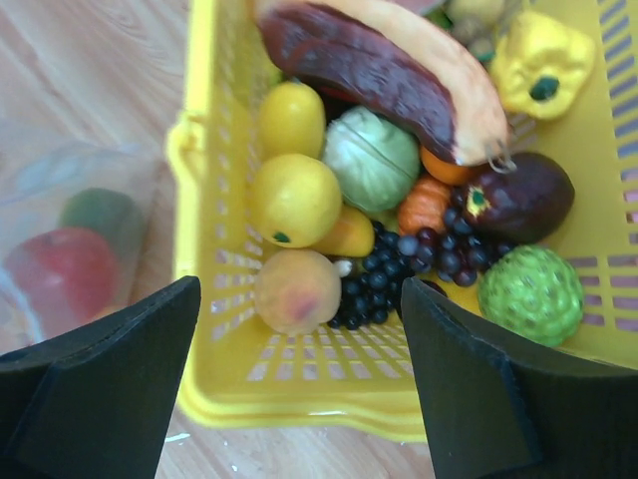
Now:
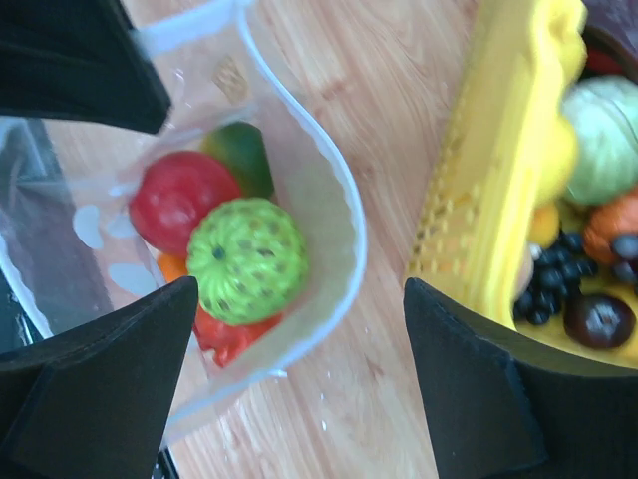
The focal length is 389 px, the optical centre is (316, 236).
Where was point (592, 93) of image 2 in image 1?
[344, 126]
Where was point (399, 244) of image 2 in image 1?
hidden
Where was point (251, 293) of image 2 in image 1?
hidden
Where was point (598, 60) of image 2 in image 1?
[341, 98]
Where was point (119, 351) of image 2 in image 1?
on the gripper
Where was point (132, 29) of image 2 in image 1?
out of view
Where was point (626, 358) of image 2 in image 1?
hidden
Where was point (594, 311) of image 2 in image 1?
hidden
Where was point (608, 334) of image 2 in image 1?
hidden
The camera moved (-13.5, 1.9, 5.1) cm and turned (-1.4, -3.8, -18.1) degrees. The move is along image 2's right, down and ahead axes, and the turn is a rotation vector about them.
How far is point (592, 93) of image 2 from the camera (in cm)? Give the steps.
Match in image 1: (344, 126)
Lens distortion: small
Without the rotation = (344, 126) rotated by (1.4, 3.8, 18.1) degrees = (405, 133)
Disparity in x = 405 − 592 = -187 px
Pixels from centre = 405 − 316 = 89 px
Depth = (focal length × move right − pixels from centre × move ahead) / disparity = (389 × (-13.5) − 89 × 5.1) / (-187) = (-5251.5 − 453.9) / (-187) = -5705.4 / (-187) = 30.5 cm
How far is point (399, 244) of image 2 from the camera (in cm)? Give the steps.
Match in image 1: hidden, so can't triangulate
Depth ≈ 38.7 cm
